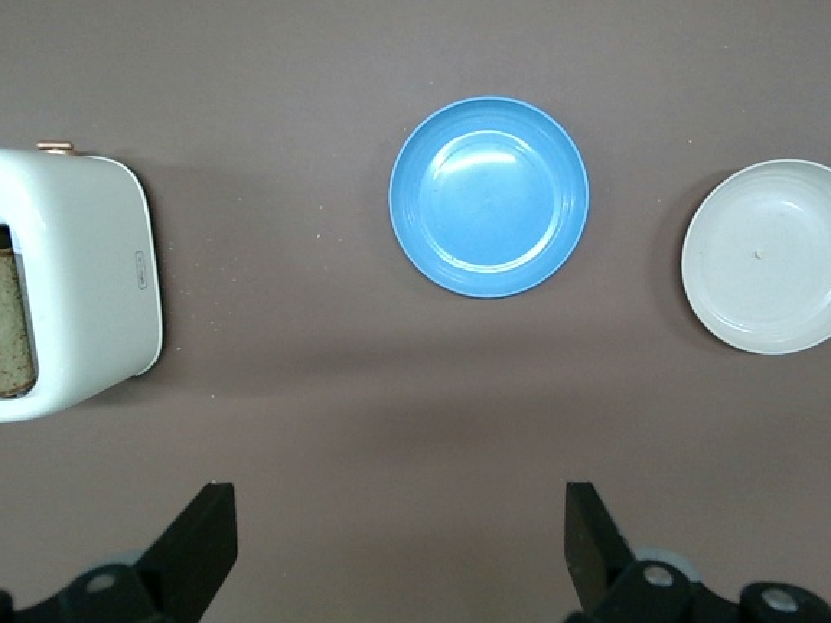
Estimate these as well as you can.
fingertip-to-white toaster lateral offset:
left: 29cm
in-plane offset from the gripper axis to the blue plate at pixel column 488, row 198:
right: 6cm, then up: 11cm
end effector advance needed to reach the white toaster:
29cm
